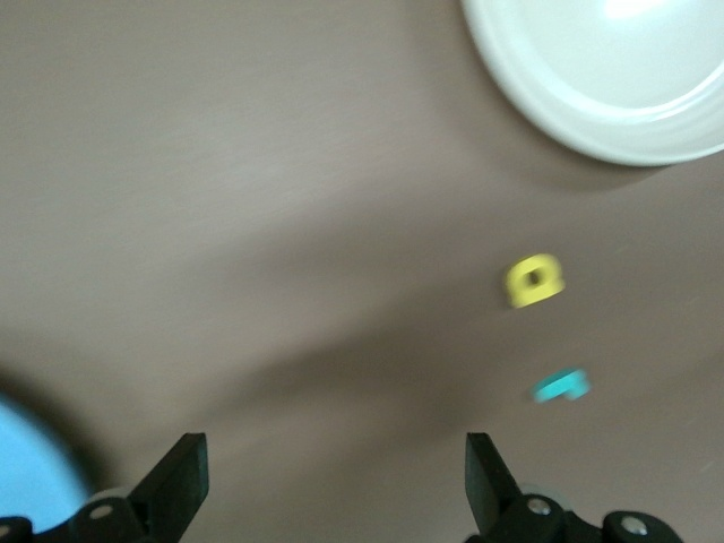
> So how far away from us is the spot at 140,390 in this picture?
23.1 centimetres
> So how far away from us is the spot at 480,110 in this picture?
22.6 centimetres
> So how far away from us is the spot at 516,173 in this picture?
23.3 centimetres
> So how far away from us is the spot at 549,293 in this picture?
24.0 centimetres
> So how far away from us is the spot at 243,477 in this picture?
24.5 centimetres
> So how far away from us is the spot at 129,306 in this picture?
22.4 centimetres
